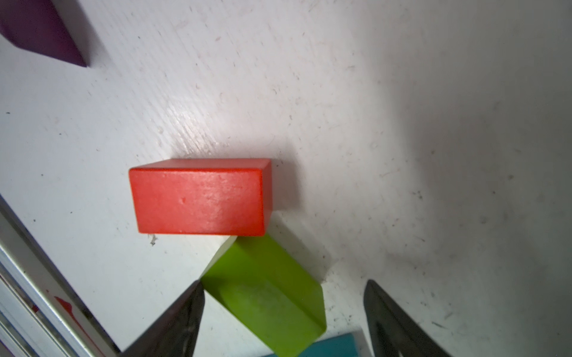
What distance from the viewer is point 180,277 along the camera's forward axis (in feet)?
0.428

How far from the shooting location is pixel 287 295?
0.093 metres

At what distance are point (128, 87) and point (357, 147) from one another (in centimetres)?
12.6

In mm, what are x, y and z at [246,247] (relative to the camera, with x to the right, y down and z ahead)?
(-18, 31, 95)

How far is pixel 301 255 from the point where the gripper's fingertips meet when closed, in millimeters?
29

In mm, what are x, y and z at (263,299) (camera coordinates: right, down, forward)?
(-10, 54, 94)

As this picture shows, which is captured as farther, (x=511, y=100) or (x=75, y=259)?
(x=75, y=259)

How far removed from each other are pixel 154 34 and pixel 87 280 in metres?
0.153

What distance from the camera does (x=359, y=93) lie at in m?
0.102

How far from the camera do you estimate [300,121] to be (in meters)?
0.106

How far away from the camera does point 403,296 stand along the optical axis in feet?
0.403

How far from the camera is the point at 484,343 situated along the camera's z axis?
4.95 inches

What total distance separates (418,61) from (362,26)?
0.104 feet

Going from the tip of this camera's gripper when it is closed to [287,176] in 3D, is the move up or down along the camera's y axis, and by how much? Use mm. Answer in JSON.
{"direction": "up", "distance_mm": 51}

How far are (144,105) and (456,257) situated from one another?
0.633 feet

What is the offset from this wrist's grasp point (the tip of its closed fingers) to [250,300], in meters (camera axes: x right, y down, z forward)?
(-0.017, 0.003, -0.001)

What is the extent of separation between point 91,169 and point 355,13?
0.165 m

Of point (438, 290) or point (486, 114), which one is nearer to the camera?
point (486, 114)

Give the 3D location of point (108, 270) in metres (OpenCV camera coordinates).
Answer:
(-0.117, 0.058, 0.133)

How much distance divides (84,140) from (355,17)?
0.520 ft

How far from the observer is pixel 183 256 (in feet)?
0.418

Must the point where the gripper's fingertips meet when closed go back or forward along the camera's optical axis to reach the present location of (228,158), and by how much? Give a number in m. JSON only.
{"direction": "forward", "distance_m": 0.017}

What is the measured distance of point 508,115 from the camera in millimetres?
99

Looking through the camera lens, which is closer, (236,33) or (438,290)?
(236,33)

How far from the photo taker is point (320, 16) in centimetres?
9.6
